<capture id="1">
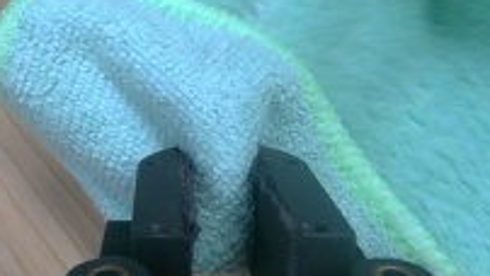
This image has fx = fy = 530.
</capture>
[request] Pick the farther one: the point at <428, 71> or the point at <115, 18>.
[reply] The point at <428, 71>.
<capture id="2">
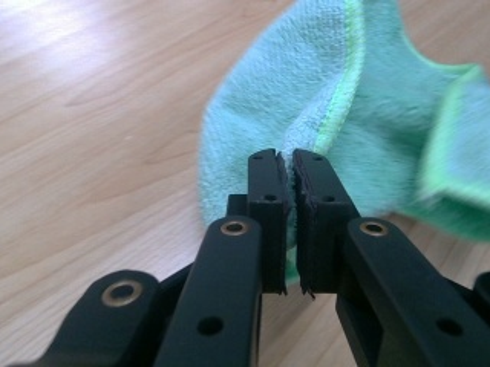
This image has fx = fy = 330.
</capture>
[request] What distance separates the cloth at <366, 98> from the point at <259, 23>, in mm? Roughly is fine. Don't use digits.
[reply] Ninety-nine millimetres.
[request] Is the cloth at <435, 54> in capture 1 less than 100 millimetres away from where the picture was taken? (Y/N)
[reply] N.
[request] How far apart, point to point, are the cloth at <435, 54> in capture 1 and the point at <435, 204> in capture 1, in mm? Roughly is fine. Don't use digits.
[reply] Fifty-one millimetres.
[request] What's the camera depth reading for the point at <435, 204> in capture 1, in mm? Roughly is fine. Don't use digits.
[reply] One hundred thirty-one millimetres.
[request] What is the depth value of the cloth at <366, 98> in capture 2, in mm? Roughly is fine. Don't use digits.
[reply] One hundred sixty-six millimetres.
